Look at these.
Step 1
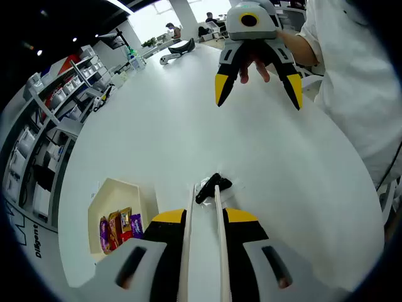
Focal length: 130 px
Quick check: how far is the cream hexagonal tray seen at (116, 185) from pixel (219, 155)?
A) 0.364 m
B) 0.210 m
B
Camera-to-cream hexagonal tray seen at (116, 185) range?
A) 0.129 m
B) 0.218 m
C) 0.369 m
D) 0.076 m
B
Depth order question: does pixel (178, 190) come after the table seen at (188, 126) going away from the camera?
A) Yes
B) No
B
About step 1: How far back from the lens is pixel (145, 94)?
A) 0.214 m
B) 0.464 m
B
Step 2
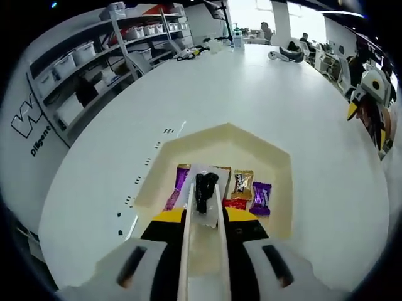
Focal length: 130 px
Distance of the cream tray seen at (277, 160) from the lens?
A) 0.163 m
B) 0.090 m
A
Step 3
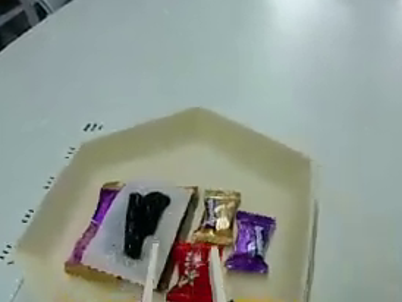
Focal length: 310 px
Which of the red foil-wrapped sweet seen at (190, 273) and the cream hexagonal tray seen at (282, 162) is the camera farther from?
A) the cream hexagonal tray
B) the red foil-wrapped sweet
A
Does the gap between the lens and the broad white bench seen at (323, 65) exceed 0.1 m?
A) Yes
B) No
A
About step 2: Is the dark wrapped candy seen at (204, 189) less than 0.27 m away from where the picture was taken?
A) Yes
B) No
A
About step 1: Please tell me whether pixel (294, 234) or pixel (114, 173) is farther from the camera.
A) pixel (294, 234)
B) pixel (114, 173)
B
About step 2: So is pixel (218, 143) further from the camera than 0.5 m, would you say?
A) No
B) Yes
A
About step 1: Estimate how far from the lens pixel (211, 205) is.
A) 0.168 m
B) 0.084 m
A
